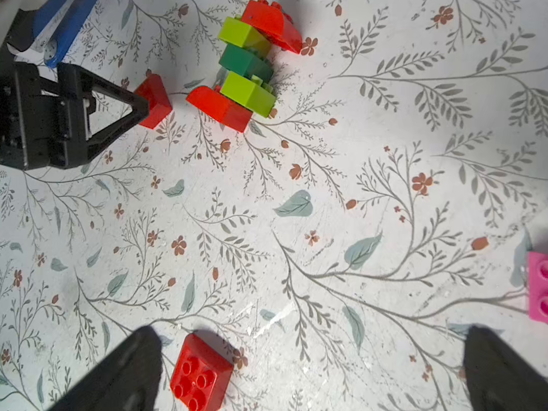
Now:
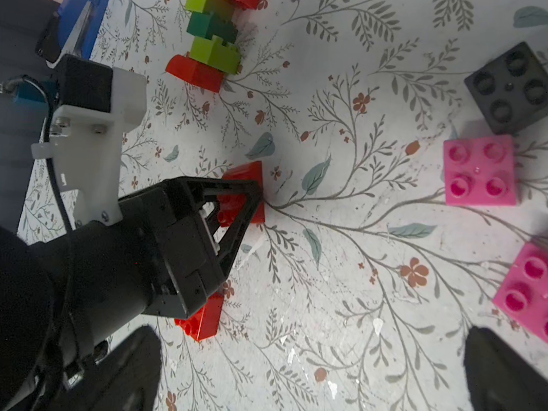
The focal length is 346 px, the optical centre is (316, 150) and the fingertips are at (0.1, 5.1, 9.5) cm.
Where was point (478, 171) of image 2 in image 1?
out of view
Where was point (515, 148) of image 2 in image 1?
out of view
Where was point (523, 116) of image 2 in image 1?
out of view
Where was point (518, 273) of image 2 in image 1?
out of view
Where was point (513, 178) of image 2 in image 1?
out of view
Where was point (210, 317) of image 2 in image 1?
[215, 391]
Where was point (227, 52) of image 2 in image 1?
[264, 95]
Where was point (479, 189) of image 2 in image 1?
out of view
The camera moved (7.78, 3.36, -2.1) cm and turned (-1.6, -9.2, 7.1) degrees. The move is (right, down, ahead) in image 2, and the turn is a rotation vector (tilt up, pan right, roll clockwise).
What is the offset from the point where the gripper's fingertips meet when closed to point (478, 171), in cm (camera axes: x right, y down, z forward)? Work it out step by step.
Same point in image 1: out of view, so can't triangulate
Depth ≈ 17.1 cm
Right of the camera = (x − centre x) × depth ÷ focal length = (478 − 316) × 17.1 ÷ 346 = 8.0 cm
Down from the camera = (y − centre y) × depth ÷ focal length = (171 − 150) × 17.1 ÷ 346 = 1.0 cm
From the fingertips = (right, down, depth) − fingertips = (8.0, 1.0, 17.1) − (0.1, 5.1, 9.5) = (7.9, -4.1, 7.6) cm
Is that point where the fingertips would close? no
